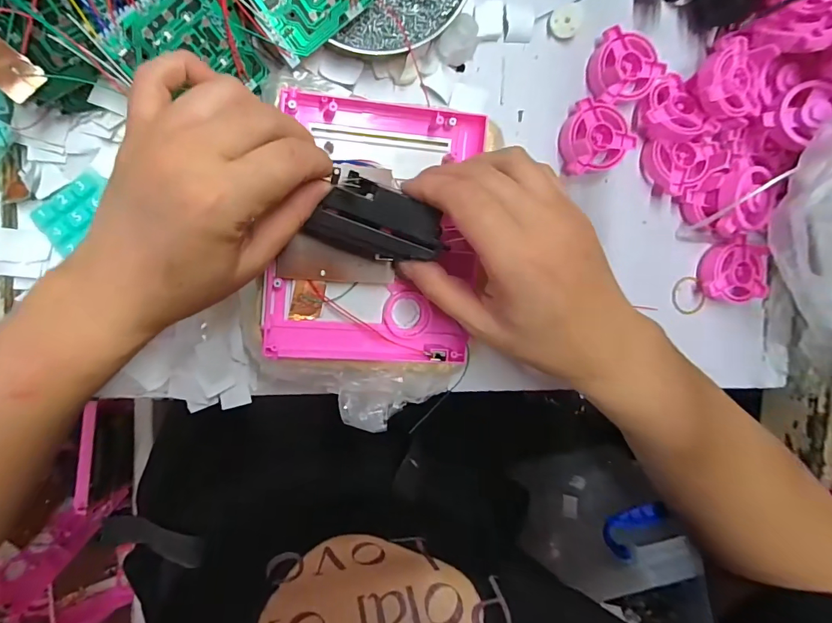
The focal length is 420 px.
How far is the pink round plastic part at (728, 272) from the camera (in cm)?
34.0
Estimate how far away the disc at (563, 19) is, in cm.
31.3
